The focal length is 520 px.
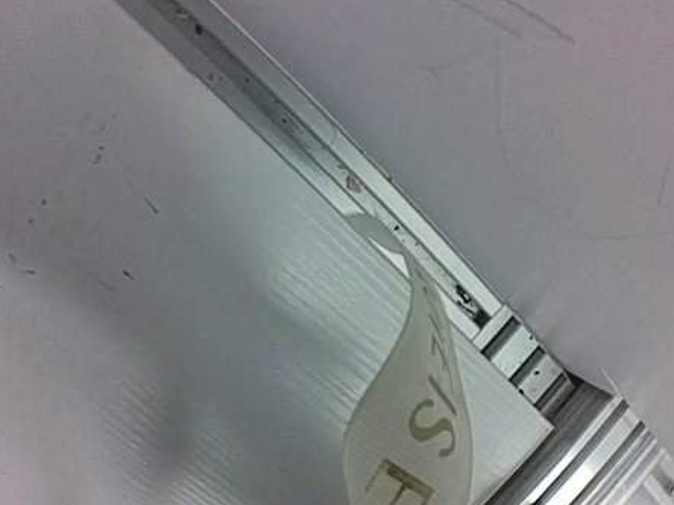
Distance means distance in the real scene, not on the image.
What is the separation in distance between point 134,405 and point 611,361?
225 mm

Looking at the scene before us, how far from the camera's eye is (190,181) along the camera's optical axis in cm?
21.6

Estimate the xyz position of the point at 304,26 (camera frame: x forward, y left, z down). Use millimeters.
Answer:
(168, 12, -77)

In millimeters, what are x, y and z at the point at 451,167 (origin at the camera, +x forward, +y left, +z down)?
(180, -40, -30)

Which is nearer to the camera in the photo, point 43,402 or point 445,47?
point 445,47

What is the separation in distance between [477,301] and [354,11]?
18.0 centimetres

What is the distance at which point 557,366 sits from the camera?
29.7 cm

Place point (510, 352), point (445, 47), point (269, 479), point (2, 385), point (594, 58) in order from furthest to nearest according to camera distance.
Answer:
point (510, 352) > point (269, 479) > point (2, 385) > point (445, 47) > point (594, 58)

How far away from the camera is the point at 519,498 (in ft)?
0.910

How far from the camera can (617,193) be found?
0.114 meters

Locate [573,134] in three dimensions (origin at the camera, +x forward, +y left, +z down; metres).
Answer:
(0.110, -0.054, -0.028)

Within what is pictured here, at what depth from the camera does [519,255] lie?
0.665 feet

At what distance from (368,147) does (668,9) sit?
6.73 inches

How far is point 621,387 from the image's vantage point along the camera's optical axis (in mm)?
239

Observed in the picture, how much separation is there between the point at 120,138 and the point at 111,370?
0.103 m

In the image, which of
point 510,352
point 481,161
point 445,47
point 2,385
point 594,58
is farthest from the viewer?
point 510,352

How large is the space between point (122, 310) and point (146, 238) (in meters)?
0.033

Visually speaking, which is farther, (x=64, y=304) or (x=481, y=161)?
(x=64, y=304)

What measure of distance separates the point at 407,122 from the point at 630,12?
10.7cm

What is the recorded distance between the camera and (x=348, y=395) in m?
0.250

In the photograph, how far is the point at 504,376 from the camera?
27.0 centimetres

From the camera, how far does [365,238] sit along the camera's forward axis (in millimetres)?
239

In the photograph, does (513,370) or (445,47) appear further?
(513,370)
